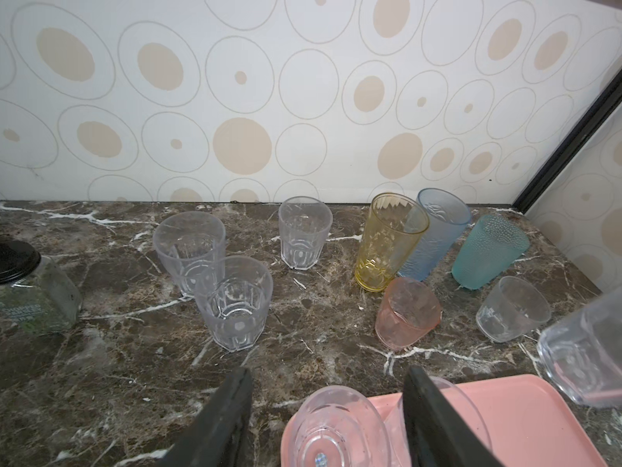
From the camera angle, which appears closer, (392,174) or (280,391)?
(280,391)

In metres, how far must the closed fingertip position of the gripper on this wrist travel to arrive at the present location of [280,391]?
0.258

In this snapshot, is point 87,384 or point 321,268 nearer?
point 87,384

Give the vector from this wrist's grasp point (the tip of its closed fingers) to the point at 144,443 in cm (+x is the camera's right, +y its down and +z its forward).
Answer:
(-16.9, 14.4, 17.6)

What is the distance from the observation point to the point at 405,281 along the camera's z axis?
1.175ft

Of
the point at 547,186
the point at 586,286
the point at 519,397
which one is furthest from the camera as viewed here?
the point at 547,186

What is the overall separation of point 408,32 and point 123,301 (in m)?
0.570

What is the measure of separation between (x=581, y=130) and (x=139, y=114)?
92.5 cm

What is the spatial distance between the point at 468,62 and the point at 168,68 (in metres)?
0.507

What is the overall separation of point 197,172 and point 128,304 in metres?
0.250

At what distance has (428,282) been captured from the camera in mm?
462

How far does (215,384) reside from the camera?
0.313 m

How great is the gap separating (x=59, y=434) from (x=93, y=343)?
85 mm

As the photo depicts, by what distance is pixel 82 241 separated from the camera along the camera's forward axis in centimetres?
42.5

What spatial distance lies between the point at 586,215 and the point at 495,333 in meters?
0.468

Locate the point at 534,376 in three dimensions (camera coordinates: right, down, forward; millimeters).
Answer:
(316, 189, 350)

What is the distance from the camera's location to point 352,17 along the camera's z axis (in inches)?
15.45

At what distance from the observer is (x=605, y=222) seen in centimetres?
55.7

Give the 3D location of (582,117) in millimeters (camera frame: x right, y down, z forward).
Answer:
(638, -254, 576)

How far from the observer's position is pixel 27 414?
0.276 m

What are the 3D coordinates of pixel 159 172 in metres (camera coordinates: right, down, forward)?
(-0.279, -0.106, 0.502)

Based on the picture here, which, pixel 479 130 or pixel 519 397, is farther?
pixel 479 130

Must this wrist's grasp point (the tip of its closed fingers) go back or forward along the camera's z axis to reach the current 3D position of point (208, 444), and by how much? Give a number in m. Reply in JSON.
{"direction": "back", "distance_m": 0.030}

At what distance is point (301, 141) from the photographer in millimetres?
513

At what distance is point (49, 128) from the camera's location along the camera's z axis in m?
0.426

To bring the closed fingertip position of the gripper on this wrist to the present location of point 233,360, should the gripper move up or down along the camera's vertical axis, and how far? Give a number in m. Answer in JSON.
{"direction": "down", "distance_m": 0.097}

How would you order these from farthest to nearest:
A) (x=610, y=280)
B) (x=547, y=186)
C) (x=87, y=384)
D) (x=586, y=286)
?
(x=547, y=186), (x=610, y=280), (x=586, y=286), (x=87, y=384)
